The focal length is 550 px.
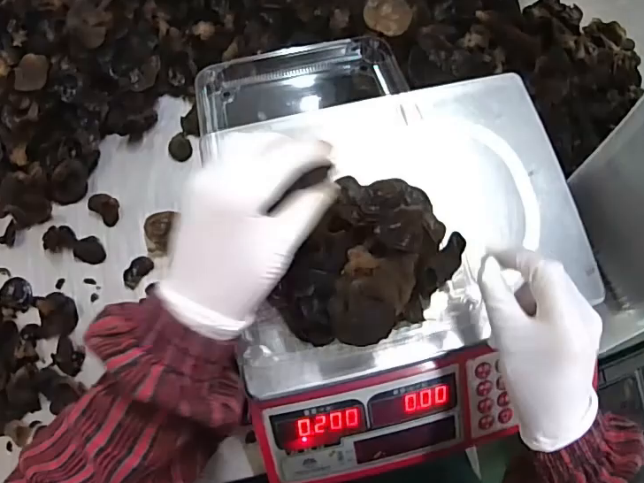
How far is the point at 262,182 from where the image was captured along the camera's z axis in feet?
0.94

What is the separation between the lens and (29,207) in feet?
1.69

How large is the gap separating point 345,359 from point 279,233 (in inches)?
5.42

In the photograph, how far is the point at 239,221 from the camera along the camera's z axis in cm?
28.4

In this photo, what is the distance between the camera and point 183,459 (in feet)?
1.15

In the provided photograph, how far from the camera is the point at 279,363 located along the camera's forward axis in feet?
1.27

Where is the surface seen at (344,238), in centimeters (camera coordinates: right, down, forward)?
(1.5, -0.2, 37.8)

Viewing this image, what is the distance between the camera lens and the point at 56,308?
490mm

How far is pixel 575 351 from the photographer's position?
290 mm

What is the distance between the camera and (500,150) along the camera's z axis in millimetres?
443

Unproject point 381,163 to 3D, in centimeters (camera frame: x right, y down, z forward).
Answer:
(4.7, -6.1, 42.3)

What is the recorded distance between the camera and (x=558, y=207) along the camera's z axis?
431 mm

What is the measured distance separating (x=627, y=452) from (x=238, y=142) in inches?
12.68

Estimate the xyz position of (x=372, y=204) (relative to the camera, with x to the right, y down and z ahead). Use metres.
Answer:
(0.035, -0.025, 0.374)
